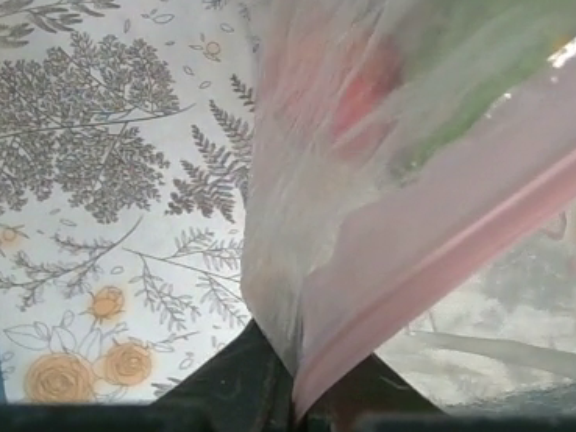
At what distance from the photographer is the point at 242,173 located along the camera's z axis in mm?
402

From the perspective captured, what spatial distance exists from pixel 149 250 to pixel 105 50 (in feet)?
0.384

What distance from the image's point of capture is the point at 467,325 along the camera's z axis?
43.7 centimetres

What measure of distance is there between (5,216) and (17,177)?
23mm

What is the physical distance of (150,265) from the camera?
40.1 centimetres

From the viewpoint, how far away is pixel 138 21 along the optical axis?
0.382 meters

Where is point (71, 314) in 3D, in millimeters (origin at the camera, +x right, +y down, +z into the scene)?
(-127, 57, 398)

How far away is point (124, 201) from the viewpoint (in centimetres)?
39.4

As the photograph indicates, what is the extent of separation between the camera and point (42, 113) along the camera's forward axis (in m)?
0.381

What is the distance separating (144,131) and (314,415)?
0.330 meters

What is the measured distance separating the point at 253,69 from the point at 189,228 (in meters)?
0.101

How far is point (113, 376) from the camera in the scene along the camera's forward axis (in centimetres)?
40.6

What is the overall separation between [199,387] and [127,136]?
0.320 meters

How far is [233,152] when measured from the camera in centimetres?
39.9

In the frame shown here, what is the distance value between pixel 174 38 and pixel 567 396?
13.64 inches

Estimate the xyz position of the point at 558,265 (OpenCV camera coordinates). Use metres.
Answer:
(0.181, 0.033, 0.441)

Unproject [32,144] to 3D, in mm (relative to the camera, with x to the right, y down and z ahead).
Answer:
(-144, -41, 382)

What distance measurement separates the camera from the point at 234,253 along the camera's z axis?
0.407m
